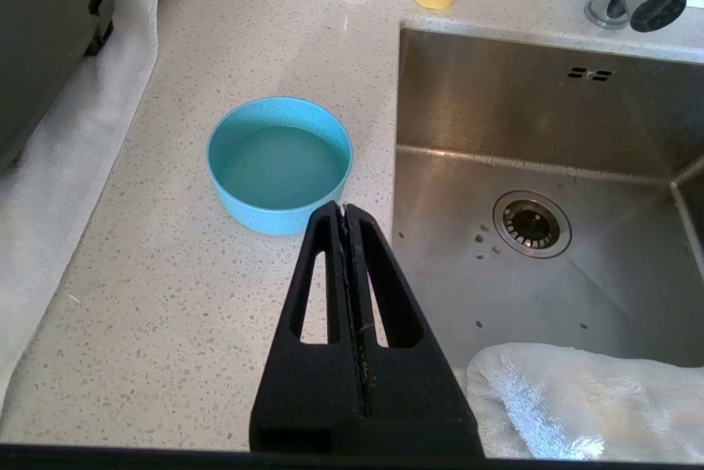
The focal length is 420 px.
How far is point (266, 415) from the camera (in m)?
0.065
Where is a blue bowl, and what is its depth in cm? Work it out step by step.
Position in the image: (278, 144)
Edges: (226, 208), (329, 113)
Span in the image = √((329 − 226)² + (208 − 113)²) = 140 px
True span ≈ 11.9 cm
Distance from the camera = focal length × true span ÷ span in the image = 420 × 11.9 ÷ 140 = 35.7 cm
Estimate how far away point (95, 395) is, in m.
0.286
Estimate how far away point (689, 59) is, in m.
0.453
